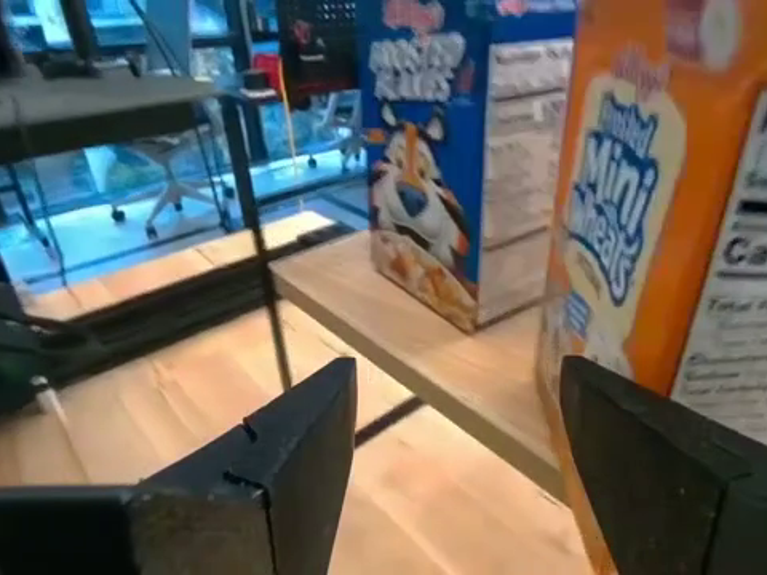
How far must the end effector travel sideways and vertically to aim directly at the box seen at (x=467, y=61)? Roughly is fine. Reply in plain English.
Translate 0 cm right and 6 cm up.
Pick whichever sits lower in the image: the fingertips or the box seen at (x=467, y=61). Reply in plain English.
The fingertips are lower in the image.
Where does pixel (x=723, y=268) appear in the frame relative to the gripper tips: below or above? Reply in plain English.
Pixel (x=723, y=268) appears above the gripper tips in the frame.
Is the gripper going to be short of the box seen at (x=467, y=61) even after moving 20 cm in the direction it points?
No.
